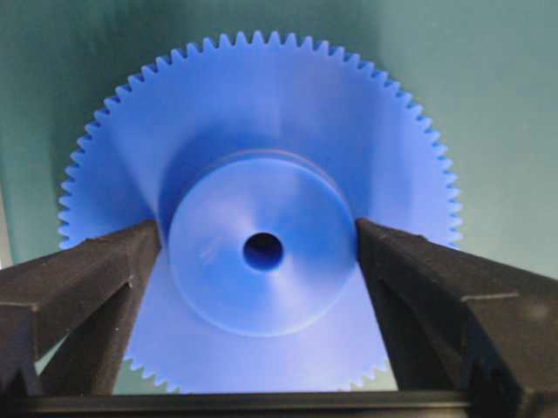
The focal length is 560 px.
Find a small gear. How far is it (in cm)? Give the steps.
Pixel: (261, 253)
Opposite edges: (59, 215), (458, 207)
Apparent size = sqrt((458 - 59)^2 + (215 - 207)^2) = 399 px
Real size ≈ 12.8 cm
Depth = focal length * real size / apparent size = 560 * 12.8 / 399 = 18.0 cm
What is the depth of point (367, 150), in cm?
17.3
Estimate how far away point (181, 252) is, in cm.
16.9
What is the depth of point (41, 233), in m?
0.199
